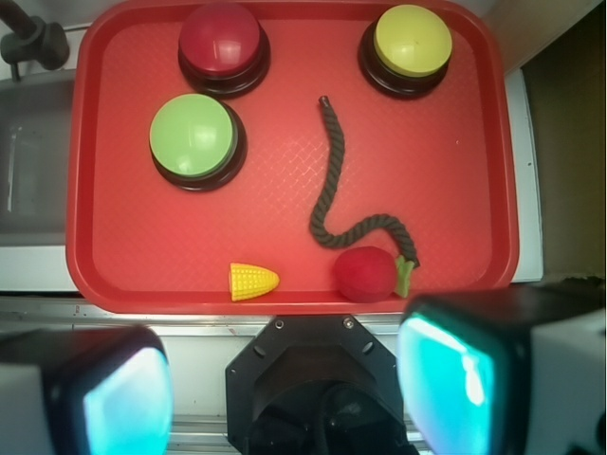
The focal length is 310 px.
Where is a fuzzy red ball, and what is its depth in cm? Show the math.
Location: (365, 274)
Edge pixels: (334, 279), (396, 269)
Apparent span = √((396 - 334)² + (279 - 269)²) = 63 px
True span ≈ 5.1 cm
Distance = focal length · true span / apparent span = 310 · 5.1 / 63 = 25.1 cm
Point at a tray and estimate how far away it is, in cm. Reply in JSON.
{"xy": [456, 189], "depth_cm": 29.1}
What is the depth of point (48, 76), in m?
0.297
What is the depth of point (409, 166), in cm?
29.1
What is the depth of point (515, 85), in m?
0.304
